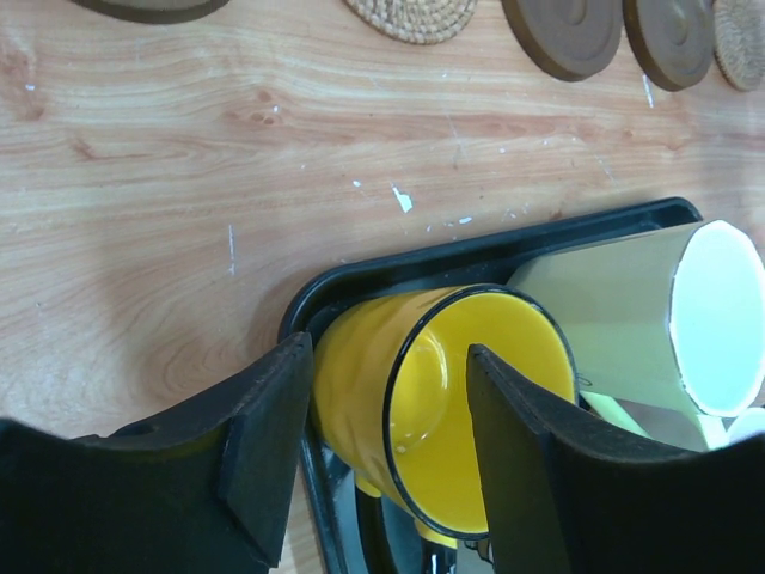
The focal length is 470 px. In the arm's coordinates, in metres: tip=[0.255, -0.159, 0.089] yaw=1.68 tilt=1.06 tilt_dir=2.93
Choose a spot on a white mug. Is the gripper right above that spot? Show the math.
White mug: at (658, 310)
Where the gripper would land: (375, 348)
Offset right in the picture ~ 0.102 m
Offset up in the picture ~ 0.016 m
Picture right, in the arm's axes = (cos(yaw), sin(yaw)) = (cos(1.68), sin(1.68)) = (-0.109, 0.994)
Picture up, in the arm's axes = (-sin(yaw), cos(yaw)) = (-0.994, -0.109)
Move = offset right * picture right + offset up * picture up = 0.102 * (-0.109, 0.994) + 0.016 * (-0.994, -0.109) = (-0.027, 0.100) m
Target = tip + move = (0.255, -0.159) + (-0.027, 0.100) = (0.228, -0.059) m
Distance to move = sqrt((-0.027)**2 + 0.100**2) = 0.104 m
Lined up (within 0.02 m)? 0.104 >= 0.02, so no
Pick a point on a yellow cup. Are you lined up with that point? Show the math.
Yellow cup: at (365, 373)
Where the gripper would land: (375, 348)
Offset right in the picture ~ 0.000 m
Offset up in the picture ~ -0.009 m
Picture right, in the arm's axes = (cos(yaw), sin(yaw)) = (cos(1.68), sin(1.68)) = (-0.109, 0.994)
Picture up, in the arm's axes = (-sin(yaw), cos(yaw)) = (-0.994, -0.109)
Move = offset right * picture right + offset up * picture up = 0.000 * (-0.109, 0.994) + (-0.009) * (-0.994, -0.109) = (0.009, 0.001) m
Target = tip + move = (0.255, -0.159) + (0.009, 0.001) = (0.264, -0.158) m
Distance to move = sqrt(0.009**2 + 0.001**2) = 0.009 m
Lined up (within 0.02 m)? 0.009 < 0.02, so yes
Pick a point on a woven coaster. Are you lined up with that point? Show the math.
Woven coaster: at (408, 20)
Where the gripper would land: (375, 348)
Offset right in the picture ~ 0.045 m
Offset up in the picture ~ 0.172 m
Picture right, in the arm's axes = (cos(yaw), sin(yaw)) = (cos(1.68), sin(1.68)) = (-0.109, 0.994)
Picture up, in the arm's axes = (-sin(yaw), cos(yaw)) = (-0.994, -0.109)
Move = offset right * picture right + offset up * picture up = 0.045 * (-0.109, 0.994) + 0.172 * (-0.994, -0.109) = (-0.176, 0.026) m
Target = tip + move = (0.255, -0.159) + (-0.176, 0.026) = (0.079, -0.133) m
Distance to move = sqrt((-0.176)**2 + 0.026**2) = 0.178 m
Lined up (within 0.02 m)? 0.178 >= 0.02, so no
